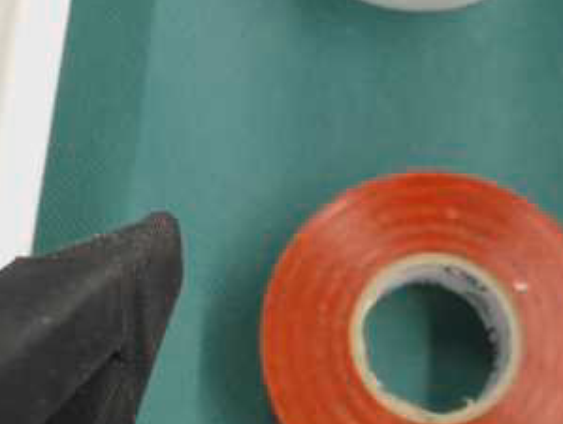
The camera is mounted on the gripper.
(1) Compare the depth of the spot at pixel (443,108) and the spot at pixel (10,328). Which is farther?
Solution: spot at pixel (443,108)
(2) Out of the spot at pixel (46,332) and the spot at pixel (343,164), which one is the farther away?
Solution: spot at pixel (343,164)
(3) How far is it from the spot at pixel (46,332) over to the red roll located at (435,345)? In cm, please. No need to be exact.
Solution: 16
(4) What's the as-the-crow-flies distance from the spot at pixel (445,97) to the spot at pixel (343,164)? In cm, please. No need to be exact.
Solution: 3
